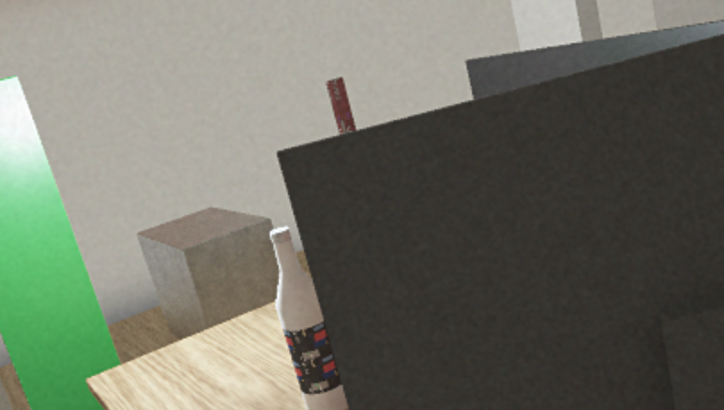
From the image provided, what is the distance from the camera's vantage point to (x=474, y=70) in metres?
2.182

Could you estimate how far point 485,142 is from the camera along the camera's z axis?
2.179 feet

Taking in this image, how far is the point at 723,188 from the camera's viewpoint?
0.676 meters

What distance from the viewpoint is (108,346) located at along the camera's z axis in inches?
82.31

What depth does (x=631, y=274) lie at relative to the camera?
2.261 ft

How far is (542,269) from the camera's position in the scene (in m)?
0.686

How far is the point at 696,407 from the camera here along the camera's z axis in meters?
0.686
